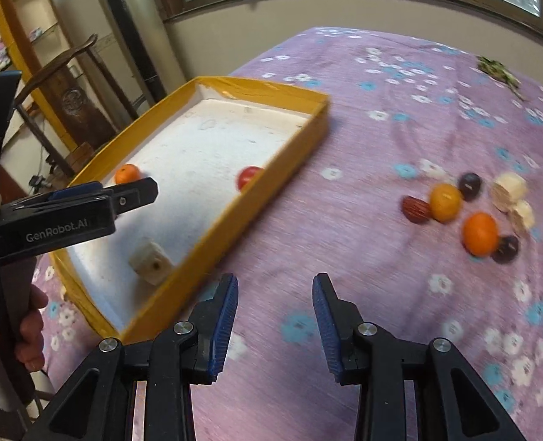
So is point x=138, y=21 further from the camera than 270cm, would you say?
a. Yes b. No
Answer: b
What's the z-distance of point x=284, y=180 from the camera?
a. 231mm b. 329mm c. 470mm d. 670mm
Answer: a
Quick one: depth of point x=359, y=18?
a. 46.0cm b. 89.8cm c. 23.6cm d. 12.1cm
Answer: b
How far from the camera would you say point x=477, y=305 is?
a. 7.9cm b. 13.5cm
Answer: b
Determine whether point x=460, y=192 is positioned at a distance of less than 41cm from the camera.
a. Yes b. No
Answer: a
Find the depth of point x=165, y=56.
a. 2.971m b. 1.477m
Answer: b
